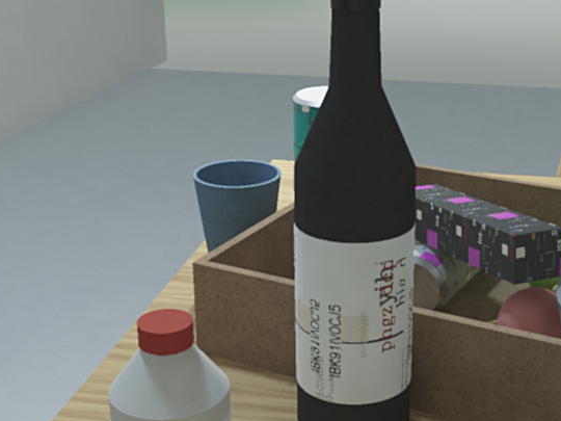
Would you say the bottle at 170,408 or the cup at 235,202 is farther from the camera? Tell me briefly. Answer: The cup, by depth.
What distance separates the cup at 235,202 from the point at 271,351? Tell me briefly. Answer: Looks like 177 mm.
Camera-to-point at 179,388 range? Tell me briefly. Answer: 564 mm or so.
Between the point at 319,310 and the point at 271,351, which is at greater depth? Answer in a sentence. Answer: The point at 271,351, it's more distant.
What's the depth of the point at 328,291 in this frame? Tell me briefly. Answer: About 648 mm from the camera.
